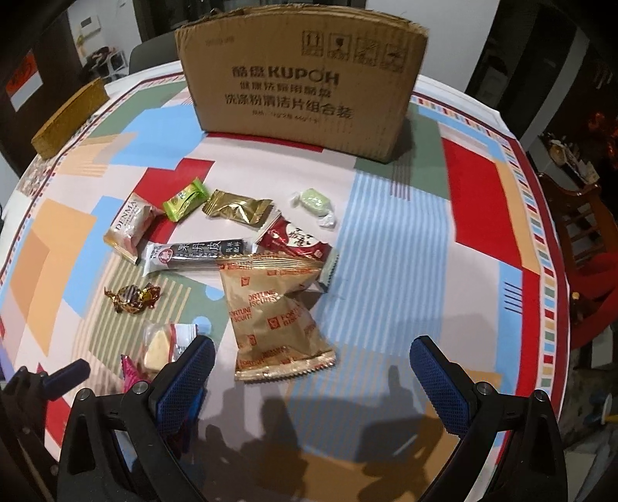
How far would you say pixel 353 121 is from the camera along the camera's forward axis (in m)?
0.19

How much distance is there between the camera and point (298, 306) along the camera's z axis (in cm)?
13.8

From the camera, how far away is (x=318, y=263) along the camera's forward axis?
0.484 ft

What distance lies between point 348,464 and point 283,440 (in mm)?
50

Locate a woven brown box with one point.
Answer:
(70, 116)

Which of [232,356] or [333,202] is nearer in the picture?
[232,356]

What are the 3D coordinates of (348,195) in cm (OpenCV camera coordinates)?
(3.3, -6.4, 21.0)

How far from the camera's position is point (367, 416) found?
138 millimetres

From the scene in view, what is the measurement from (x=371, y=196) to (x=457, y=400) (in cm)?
18.6

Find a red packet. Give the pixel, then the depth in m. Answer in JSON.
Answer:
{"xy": [294, 239], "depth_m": 0.169}

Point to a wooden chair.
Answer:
(579,232)

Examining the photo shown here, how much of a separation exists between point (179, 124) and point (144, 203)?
0.579 feet

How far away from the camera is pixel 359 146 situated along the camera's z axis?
21.8 cm

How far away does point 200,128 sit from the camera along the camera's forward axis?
0.832 ft

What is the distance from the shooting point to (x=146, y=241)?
185 millimetres

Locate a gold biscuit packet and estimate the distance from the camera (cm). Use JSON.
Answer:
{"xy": [270, 309], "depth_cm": 12.9}

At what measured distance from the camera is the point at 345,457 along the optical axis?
126 millimetres

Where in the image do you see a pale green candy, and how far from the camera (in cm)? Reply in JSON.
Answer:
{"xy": [315, 201], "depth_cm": 19.4}

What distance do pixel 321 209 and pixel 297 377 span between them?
131mm

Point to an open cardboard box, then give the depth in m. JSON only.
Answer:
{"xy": [301, 89], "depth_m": 0.171}

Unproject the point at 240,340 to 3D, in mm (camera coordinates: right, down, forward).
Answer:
(-46, 47, 140)

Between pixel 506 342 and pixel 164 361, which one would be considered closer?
pixel 164 361

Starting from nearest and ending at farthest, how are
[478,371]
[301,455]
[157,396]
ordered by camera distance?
[157,396], [301,455], [478,371]
